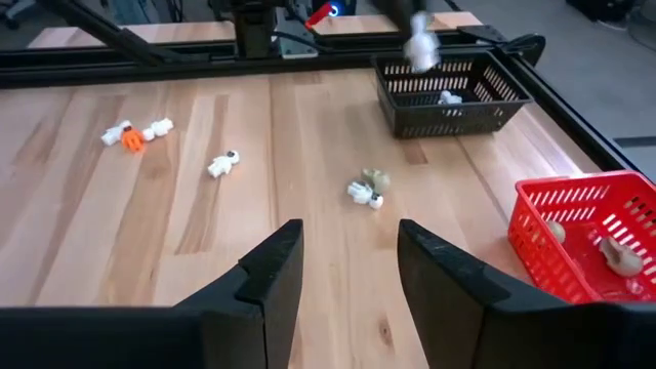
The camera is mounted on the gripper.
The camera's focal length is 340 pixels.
fingertips → the black basket at (469, 75) = 40.5 cm
the red basket at (602, 204) horizontal side vs hand = right
the red basket at (602, 204) ahead of fingertips along the tool axis = 17.2 cm
